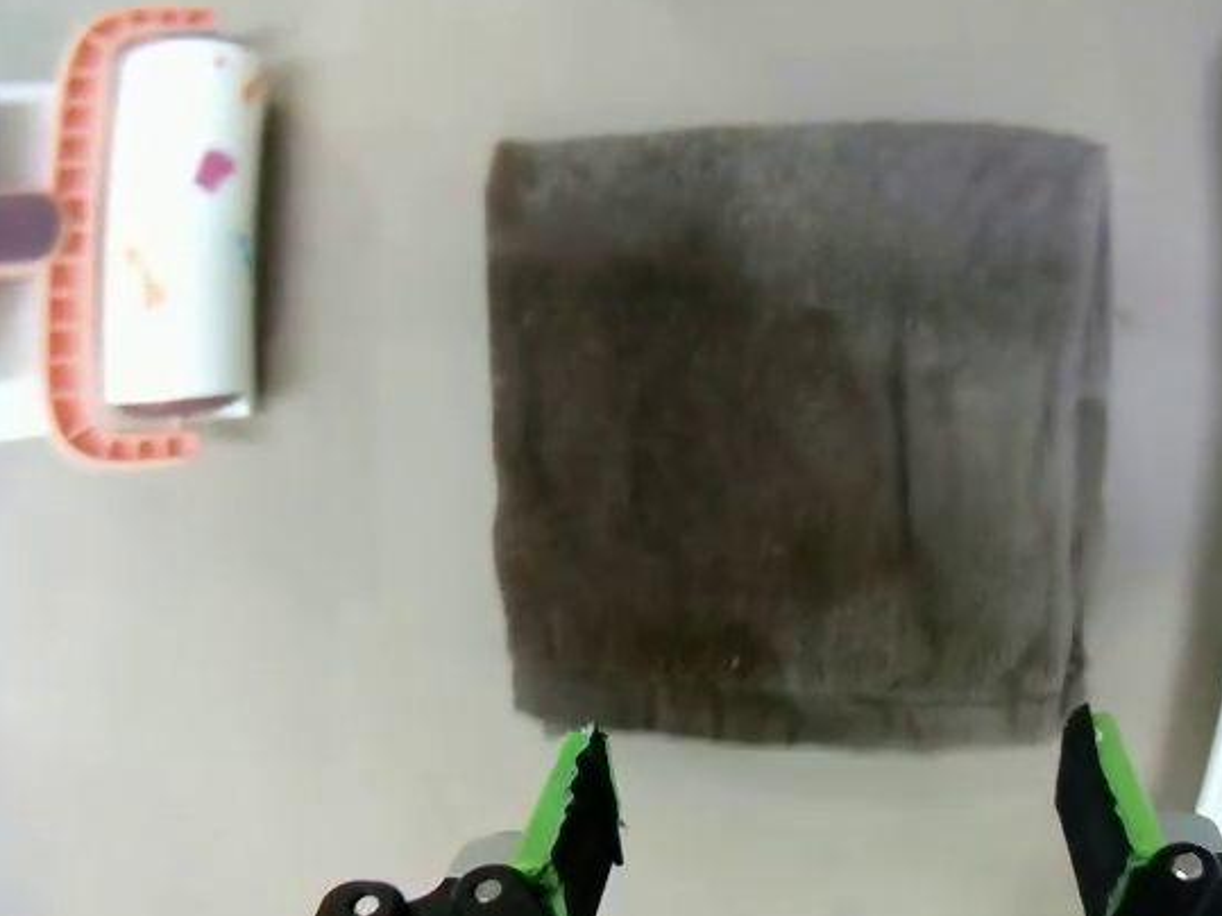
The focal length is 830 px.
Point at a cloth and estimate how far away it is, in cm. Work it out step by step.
Position in the image: (799, 422)
Endpoints: (799, 125), (799, 742)
Apparent span = 742 - 125 = 617 px
True span ≈ 15.5 cm
Depth = focal length · true span / apparent span = 830 · 15.5 / 617 = 20.9 cm
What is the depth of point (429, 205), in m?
0.220
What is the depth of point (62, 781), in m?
0.293
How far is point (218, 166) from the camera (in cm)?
19.2
